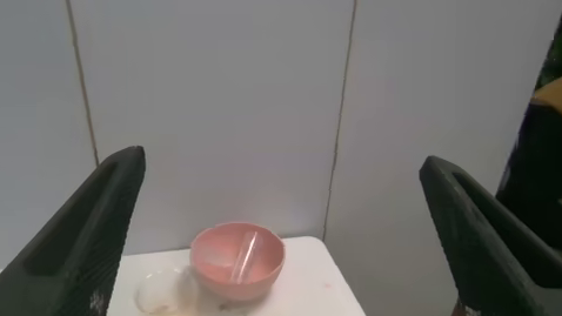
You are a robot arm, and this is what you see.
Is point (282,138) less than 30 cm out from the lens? no
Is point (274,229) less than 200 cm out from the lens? yes
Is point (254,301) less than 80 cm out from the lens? yes
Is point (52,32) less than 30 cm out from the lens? no
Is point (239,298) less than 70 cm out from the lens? yes
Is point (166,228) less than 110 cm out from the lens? yes
